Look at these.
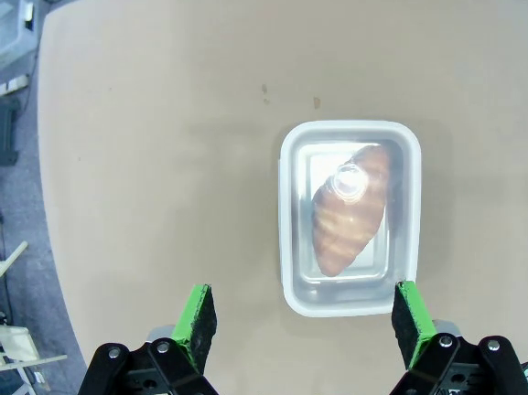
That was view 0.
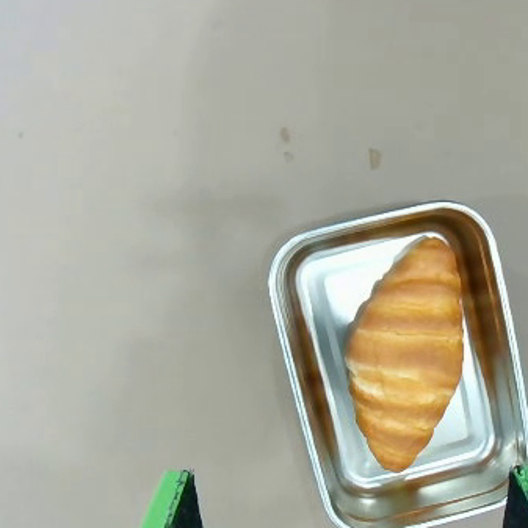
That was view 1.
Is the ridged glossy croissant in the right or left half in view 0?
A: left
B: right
B
